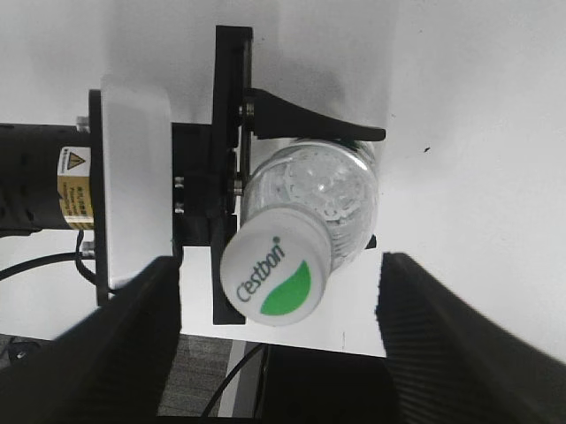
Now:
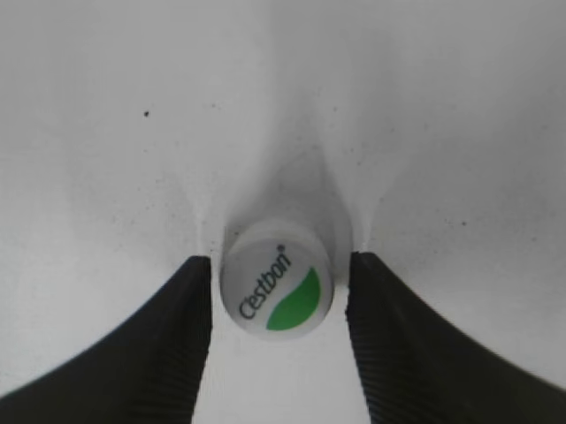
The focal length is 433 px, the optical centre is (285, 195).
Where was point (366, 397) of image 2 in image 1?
on the gripper
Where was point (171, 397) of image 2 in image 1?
on the gripper
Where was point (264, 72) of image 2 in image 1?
out of view
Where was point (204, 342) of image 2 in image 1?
on the gripper
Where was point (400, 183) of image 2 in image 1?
out of view
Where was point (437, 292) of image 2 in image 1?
out of view
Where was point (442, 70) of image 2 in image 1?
out of view
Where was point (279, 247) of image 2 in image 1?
moved
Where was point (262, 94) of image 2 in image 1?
out of view
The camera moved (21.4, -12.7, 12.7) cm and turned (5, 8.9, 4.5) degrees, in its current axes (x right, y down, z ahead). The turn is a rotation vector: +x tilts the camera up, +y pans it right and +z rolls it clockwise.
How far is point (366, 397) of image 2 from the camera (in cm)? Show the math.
Same point in image 1: it moves with the camera, so can't triangulate
Depth by eye ≈ 10.5 cm
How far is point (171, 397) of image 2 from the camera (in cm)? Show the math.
Same point in image 1: it moves with the camera, so can't triangulate
Depth by eye ≈ 8.2 cm
